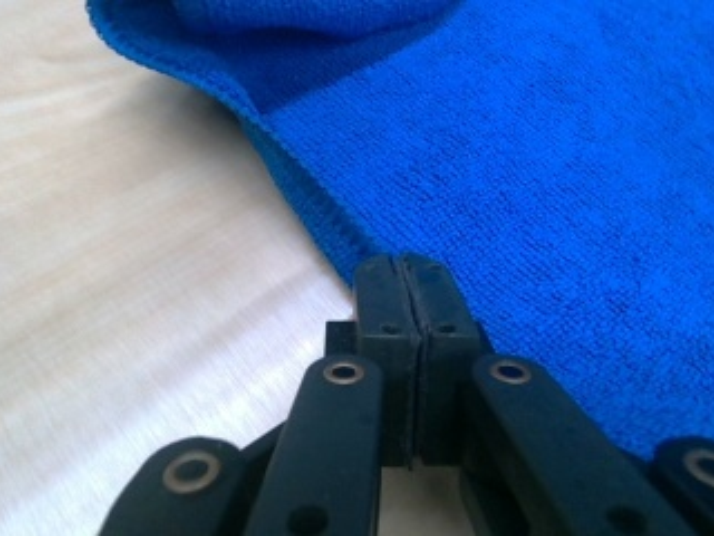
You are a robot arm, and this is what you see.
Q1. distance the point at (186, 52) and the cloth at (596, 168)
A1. Roughly 104 millimetres.

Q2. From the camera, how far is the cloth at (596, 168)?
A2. Depth: 125 millimetres.

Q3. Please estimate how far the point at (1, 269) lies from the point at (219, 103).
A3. Estimated: 70 millimetres.

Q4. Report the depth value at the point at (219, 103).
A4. Estimated at 136 millimetres.

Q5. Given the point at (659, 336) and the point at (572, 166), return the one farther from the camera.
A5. The point at (572, 166) is further.

